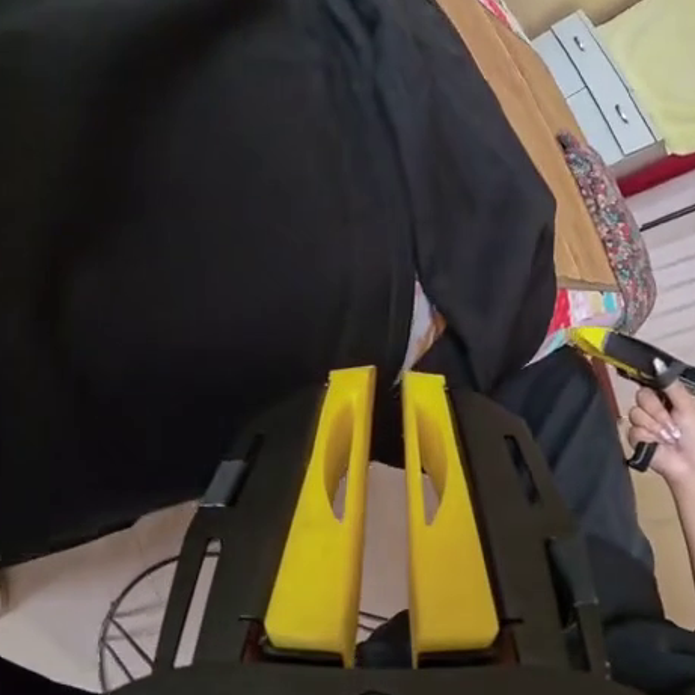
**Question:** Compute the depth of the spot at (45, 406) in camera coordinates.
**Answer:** about 5.2 in

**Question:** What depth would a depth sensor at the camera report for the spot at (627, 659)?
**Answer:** about 9.6 in

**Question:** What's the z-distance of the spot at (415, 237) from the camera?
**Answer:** about 10.2 in

